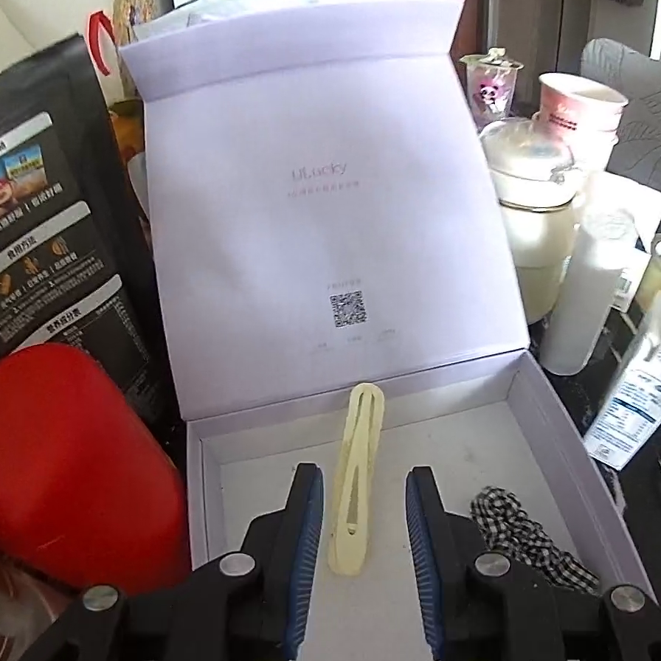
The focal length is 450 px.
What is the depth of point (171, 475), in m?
0.22
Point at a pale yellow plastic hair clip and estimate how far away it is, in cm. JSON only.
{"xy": [356, 480], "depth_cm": 25.6}
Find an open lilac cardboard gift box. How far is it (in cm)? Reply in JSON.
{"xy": [576, 445], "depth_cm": 23.9}
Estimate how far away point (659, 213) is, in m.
0.32
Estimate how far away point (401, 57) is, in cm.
26.9
